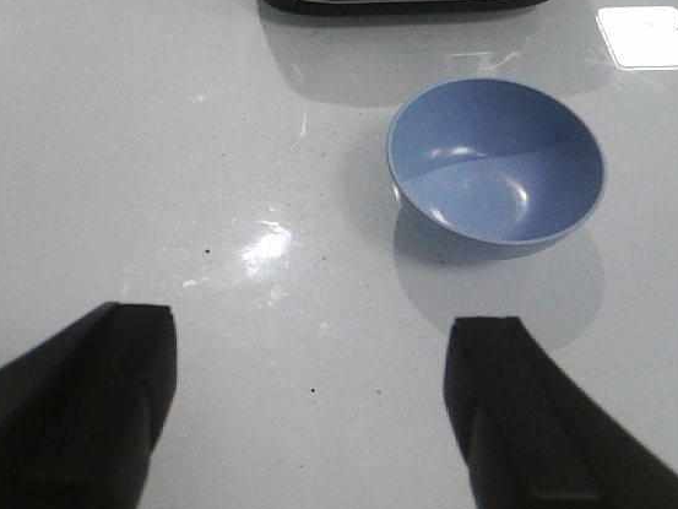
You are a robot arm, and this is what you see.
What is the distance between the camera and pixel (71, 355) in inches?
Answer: From the lens, pixel (71, 355) is about 3.6 in away.
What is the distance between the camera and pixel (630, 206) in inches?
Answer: From the lens, pixel (630, 206) is about 16.7 in away.
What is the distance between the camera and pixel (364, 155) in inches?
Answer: From the lens, pixel (364, 155) is about 17.5 in away.
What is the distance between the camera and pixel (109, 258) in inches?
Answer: From the lens, pixel (109, 258) is about 15.5 in away.
